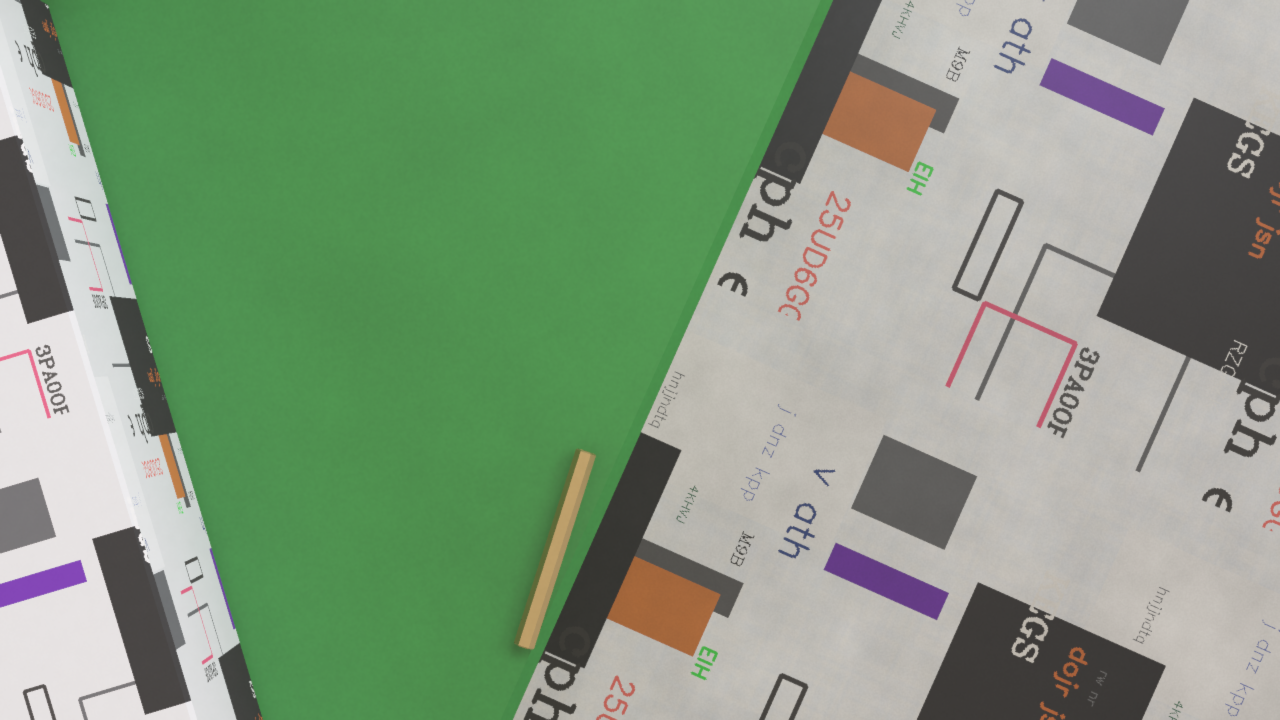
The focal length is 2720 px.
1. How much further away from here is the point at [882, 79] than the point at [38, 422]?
30.5 in
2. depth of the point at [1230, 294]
46.7 in
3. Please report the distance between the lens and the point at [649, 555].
46.7 in
